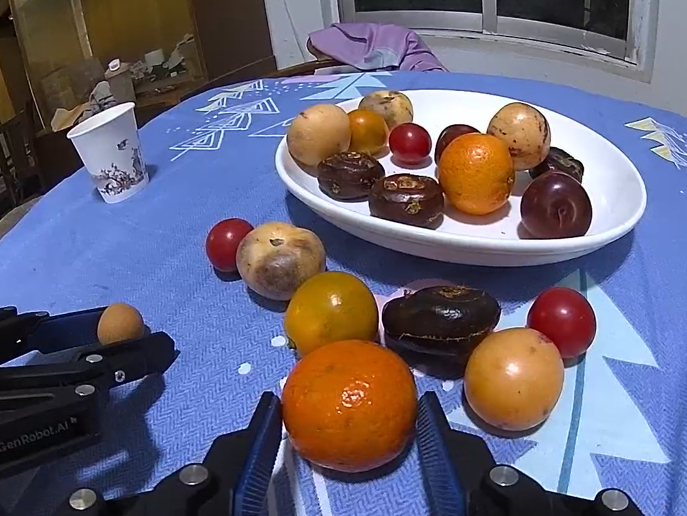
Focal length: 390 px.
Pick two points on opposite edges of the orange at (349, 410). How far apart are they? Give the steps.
True span: about 4.3 cm
Opposite edges: (349, 340), (349, 471)
Apparent span = 471 - 340 = 131 px
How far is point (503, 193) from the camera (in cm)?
19.7
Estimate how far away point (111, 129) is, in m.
0.269
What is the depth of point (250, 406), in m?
0.154
